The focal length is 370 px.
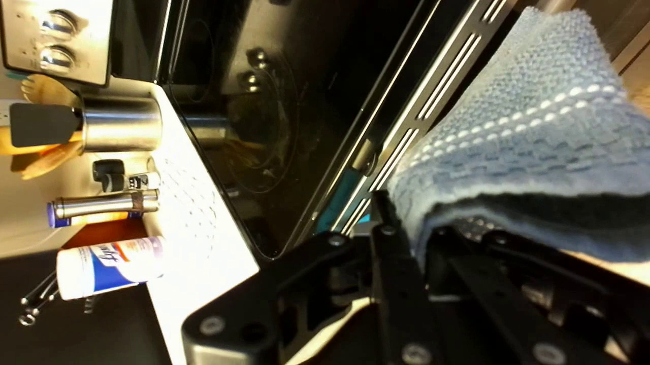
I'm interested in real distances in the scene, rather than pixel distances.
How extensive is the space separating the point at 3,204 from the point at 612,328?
4.118 feet

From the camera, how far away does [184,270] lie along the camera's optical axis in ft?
2.685

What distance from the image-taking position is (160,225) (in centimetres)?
92.0

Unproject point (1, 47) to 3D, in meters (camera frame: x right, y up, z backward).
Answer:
(-0.557, 0.233, -0.639)

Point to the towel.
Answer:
(523, 147)

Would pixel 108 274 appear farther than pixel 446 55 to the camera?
Yes

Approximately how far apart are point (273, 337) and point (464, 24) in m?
0.367

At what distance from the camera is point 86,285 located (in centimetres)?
76.9

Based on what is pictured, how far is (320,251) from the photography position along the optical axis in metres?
0.115

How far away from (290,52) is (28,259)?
3.480 feet

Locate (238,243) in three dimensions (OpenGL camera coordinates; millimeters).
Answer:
(-146, -100, -615)

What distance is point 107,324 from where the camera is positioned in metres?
1.005

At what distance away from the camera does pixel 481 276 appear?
0.315ft

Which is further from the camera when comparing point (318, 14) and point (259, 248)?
point (259, 248)

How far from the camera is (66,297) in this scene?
75.7cm

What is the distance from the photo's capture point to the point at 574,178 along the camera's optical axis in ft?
0.532

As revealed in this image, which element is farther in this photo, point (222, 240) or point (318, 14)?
point (222, 240)

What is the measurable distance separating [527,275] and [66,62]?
813 mm
